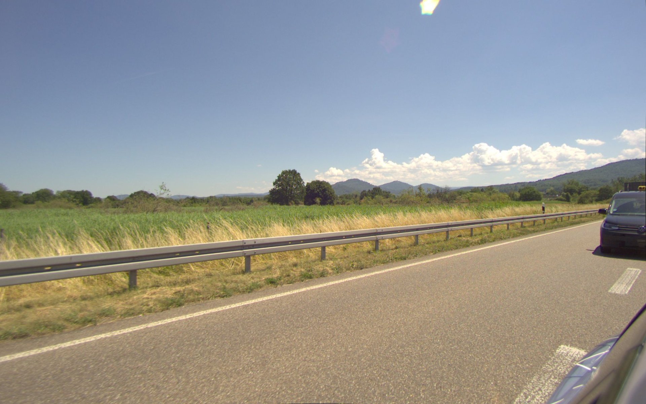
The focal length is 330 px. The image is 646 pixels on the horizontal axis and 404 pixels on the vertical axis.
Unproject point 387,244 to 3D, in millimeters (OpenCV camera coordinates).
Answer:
(2210, 1430, 10782)

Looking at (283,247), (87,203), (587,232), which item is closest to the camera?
(283,247)

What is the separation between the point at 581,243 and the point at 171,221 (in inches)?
892

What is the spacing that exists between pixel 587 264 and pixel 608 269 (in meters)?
0.72

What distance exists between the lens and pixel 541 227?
16355 mm

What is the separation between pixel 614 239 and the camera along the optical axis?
9215 millimetres

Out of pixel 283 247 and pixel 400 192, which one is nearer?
pixel 283 247

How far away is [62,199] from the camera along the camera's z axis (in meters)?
32.6

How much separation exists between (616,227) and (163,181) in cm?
3917

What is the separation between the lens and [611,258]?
331 inches

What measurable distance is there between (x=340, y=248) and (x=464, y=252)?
140 inches

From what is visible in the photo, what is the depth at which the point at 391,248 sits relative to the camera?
31.0 ft

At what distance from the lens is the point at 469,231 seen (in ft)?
45.2

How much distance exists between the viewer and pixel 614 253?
9.08m

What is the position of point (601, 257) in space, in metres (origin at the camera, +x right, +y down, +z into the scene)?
(7.39, 1.48, 8.73)

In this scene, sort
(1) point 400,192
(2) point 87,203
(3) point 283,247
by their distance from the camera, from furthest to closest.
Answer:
(1) point 400,192 → (2) point 87,203 → (3) point 283,247

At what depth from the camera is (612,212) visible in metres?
9.87

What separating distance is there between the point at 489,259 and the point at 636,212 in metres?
5.00

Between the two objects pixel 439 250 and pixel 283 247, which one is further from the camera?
pixel 439 250

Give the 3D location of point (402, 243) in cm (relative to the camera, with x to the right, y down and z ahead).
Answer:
(253, 133, 1010)

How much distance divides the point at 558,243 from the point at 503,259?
14.5 ft

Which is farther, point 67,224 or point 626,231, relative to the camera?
point 67,224

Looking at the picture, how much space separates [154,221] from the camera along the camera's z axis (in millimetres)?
23101
